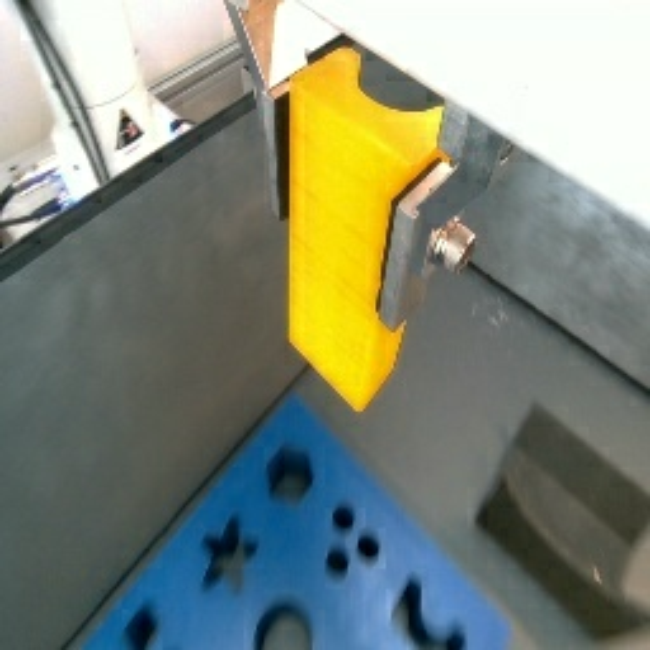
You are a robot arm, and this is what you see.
<question>Measure the straight-line distance from the surface at (592, 245) to the surface at (460, 39). (in millimetres)</question>
<answer>491 millimeters</answer>
<question>Measure the straight-line distance from the surface at (107, 270) to the surface at (646, 349). (in millimetres)</question>
<answer>559 millimeters</answer>
<question>Measure the straight-line distance from the surface at (262, 547) to the surface at (473, 179). (in millimetres)</question>
<answer>285 millimeters</answer>
<question>Taking 500 millimeters as the threshold, is the surface at (430, 542) beyond it from the camera?</question>
<answer>Nope</answer>
<question>What's the camera depth reading for the surface at (460, 39)? (in millimetres)</question>
<answer>75 millimeters</answer>
<question>Report the depth value at the surface at (592, 245). (in millimetres)</question>
<answer>464 millimeters</answer>
